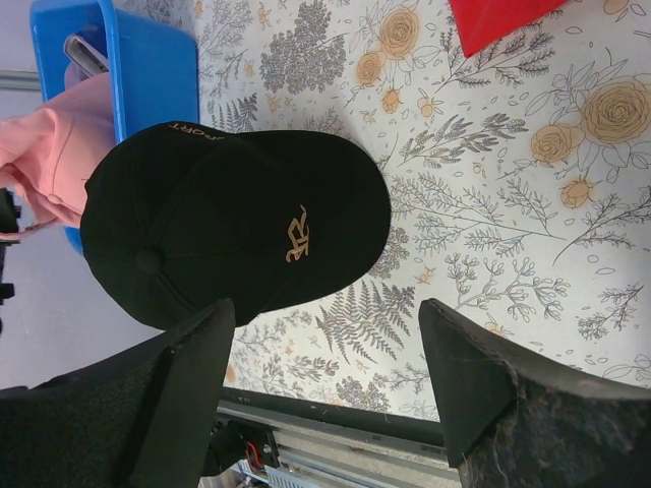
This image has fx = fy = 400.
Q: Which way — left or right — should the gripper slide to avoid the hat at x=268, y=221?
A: Right
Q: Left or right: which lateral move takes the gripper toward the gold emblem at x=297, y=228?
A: Left
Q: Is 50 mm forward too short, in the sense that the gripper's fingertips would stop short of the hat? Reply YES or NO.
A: YES
